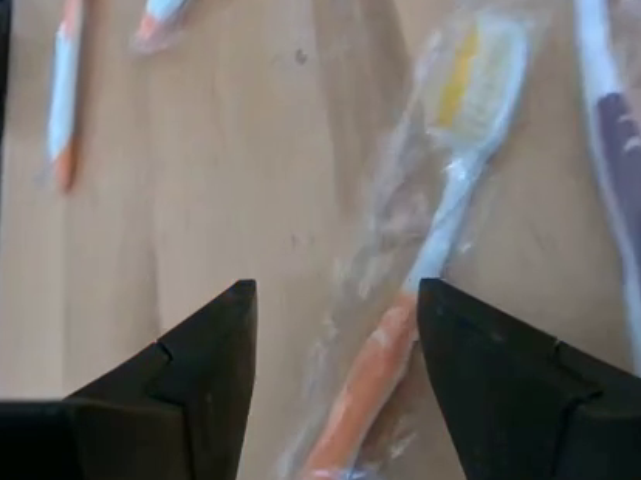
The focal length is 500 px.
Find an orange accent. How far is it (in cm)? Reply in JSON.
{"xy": [380, 366], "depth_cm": 11.9}
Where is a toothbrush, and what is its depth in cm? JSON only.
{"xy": [56, 118], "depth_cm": 20.0}
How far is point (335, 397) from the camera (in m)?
0.12
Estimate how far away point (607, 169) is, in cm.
10.4
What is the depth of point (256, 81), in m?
0.16
